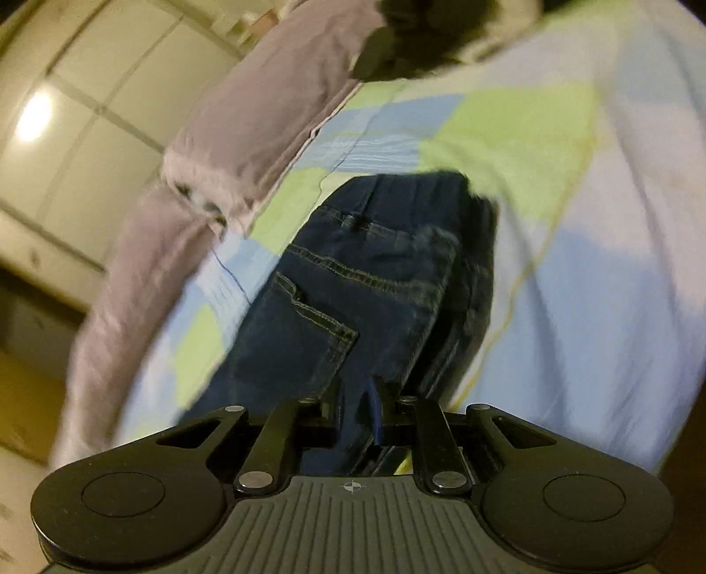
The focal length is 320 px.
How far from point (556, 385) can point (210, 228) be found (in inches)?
27.52

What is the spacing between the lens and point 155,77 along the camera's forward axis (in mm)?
1472

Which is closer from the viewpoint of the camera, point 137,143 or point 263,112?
point 263,112

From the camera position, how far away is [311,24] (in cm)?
62.2

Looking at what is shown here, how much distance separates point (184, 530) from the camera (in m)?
0.04

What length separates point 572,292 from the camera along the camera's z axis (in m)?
0.14

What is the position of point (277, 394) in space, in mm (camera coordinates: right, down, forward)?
(-54, 66, 241)

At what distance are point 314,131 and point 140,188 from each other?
5.884ft

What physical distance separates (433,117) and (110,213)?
219.8cm

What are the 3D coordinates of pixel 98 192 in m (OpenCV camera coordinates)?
(-1.628, -0.730, 1.609)

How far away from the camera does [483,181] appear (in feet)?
0.72

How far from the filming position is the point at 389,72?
17.59 inches

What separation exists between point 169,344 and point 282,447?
2.232 feet

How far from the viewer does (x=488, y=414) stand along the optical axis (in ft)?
0.27

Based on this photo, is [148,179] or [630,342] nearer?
[630,342]

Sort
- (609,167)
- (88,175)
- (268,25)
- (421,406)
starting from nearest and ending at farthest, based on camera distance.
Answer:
(421,406), (609,167), (268,25), (88,175)

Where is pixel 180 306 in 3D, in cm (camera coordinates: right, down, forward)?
(-38.2, 0.2, 68.5)

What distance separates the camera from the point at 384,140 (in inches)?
14.50

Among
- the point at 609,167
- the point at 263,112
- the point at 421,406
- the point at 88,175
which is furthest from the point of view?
the point at 88,175

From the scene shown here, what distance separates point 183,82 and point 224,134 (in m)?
1.60

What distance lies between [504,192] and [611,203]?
78 millimetres

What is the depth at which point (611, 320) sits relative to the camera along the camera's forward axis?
121mm

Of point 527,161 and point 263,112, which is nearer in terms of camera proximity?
point 527,161
